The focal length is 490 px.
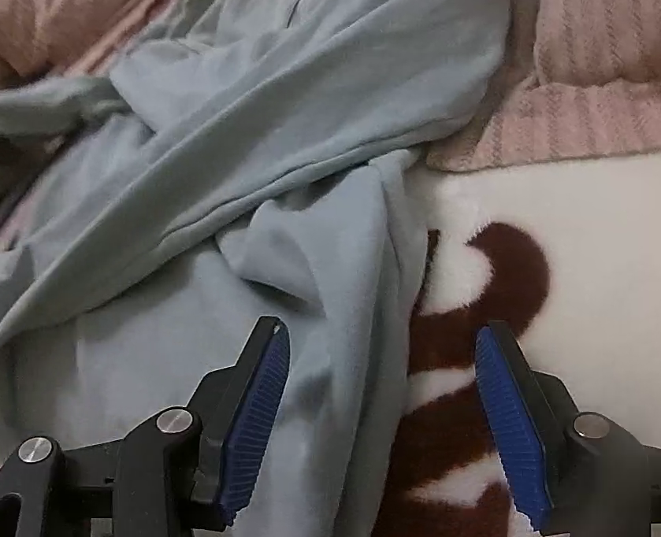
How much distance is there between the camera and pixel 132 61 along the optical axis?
372mm

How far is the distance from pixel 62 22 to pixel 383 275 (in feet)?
2.971

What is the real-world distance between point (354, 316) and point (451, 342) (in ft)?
0.097

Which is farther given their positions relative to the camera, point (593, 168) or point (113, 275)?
point (113, 275)

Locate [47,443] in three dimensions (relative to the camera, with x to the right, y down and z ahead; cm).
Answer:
(-5.2, 3.3, 7.4)

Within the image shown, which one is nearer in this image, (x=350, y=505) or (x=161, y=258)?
(x=350, y=505)

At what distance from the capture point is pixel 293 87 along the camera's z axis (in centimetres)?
18.3

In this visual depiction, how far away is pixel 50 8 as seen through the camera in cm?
71.1

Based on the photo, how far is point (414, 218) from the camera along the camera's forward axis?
0.522ft

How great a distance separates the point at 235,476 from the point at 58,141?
0.488 metres

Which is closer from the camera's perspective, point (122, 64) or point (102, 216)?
point (102, 216)

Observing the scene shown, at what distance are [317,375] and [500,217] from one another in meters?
0.078

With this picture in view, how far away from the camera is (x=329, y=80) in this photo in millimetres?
181

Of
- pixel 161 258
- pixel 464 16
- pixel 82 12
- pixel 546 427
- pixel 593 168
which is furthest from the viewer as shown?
pixel 82 12

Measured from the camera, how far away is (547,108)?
17.0cm

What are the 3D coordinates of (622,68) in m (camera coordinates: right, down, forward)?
(0.112, -0.075, 0.151)

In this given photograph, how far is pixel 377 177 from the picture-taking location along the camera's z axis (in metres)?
0.160

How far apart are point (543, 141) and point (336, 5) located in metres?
0.109

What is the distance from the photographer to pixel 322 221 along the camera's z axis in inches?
6.37

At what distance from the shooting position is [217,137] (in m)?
0.190

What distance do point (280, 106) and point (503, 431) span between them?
147mm

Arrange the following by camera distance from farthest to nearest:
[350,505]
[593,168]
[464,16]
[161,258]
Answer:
[161,258]
[464,16]
[593,168]
[350,505]

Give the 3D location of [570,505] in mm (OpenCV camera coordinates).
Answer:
(36, 38, 63)
